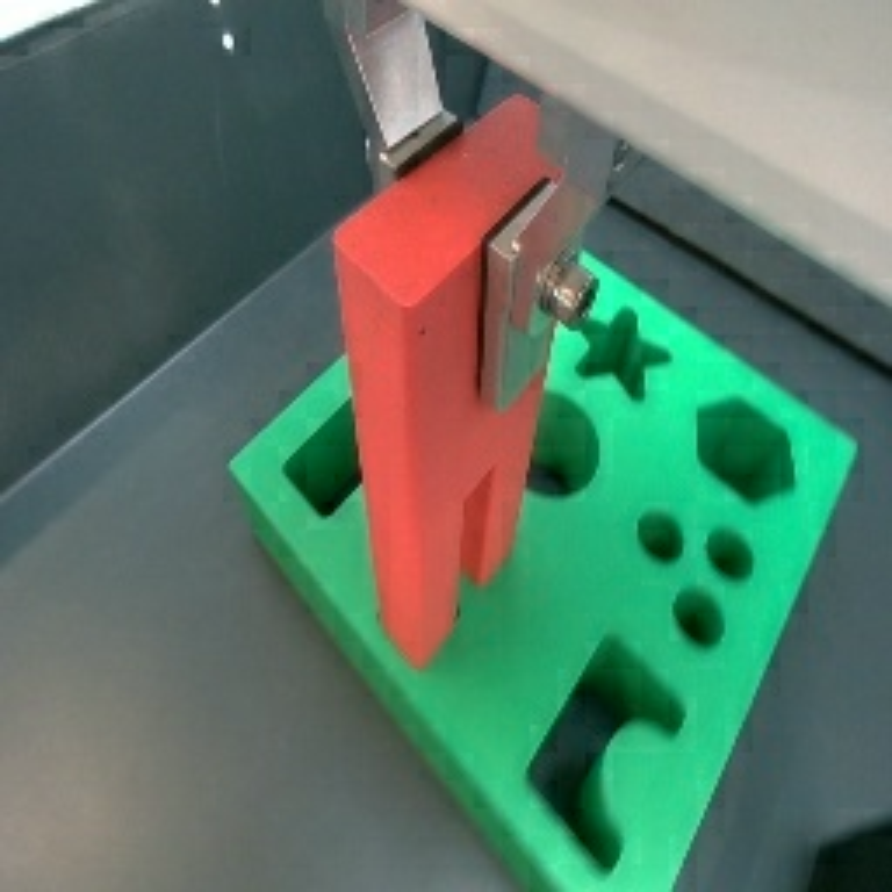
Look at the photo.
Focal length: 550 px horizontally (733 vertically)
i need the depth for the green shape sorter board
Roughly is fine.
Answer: It's about 27 centimeters away.
